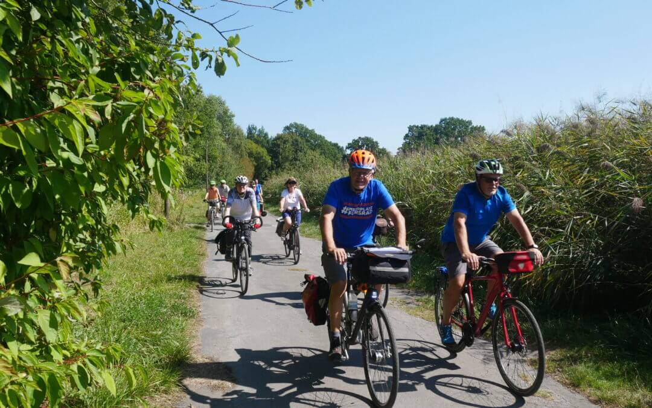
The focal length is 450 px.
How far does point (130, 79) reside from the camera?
2660 mm

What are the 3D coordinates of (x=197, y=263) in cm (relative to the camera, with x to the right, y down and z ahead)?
(-282, 129, 984)

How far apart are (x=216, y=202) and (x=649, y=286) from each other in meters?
15.0

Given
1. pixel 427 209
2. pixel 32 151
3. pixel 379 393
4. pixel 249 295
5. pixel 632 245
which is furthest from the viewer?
pixel 427 209

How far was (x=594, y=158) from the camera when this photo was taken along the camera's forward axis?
687 centimetres

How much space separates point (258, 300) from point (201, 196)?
103ft

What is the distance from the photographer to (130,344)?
4.48 meters

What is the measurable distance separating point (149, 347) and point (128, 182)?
8.31ft

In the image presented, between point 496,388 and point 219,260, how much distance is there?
780 centimetres

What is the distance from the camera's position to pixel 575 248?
18.9ft

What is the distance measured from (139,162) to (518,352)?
3.56 metres

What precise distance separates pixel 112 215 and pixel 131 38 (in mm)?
9924

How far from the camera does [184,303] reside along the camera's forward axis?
6.51 m

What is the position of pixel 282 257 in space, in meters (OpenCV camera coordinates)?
(-1.13, 1.39, 11.63)

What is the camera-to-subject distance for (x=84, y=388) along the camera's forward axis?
2.08 meters

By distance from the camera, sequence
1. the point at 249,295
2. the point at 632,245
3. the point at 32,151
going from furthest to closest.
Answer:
the point at 249,295
the point at 632,245
the point at 32,151

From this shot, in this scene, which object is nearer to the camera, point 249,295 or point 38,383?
point 38,383

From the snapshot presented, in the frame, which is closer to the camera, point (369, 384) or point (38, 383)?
point (38, 383)

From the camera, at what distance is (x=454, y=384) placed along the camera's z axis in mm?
4215

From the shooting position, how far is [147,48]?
322 centimetres

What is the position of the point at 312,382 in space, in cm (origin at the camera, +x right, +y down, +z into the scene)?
(-13, 167, 423)

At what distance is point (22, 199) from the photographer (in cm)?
179

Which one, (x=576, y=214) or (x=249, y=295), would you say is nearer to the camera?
(x=576, y=214)
